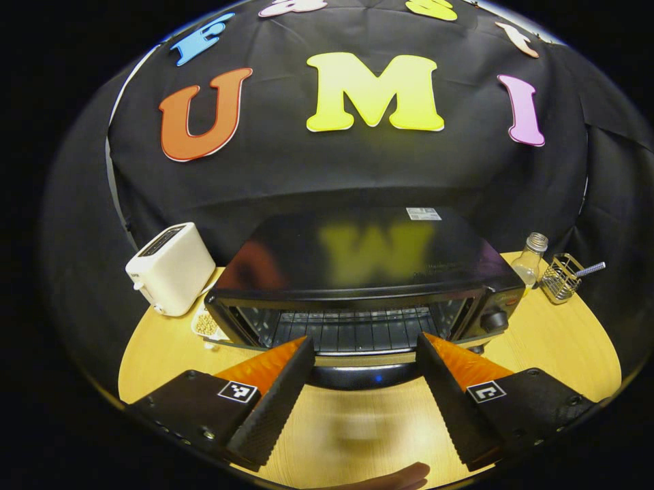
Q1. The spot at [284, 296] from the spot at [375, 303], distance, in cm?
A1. Estimated: 8.0 centimetres.

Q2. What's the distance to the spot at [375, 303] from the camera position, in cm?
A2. About 17.3 centimetres.

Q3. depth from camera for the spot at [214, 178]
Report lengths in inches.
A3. Roughly 20.1 inches from the viewpoint.

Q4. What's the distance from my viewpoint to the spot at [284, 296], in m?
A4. The spot at [284, 296] sits about 0.186 metres away.

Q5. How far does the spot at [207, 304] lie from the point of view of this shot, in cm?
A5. 19.5 centimetres from the camera.

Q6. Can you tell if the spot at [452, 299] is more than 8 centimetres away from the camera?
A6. Yes.

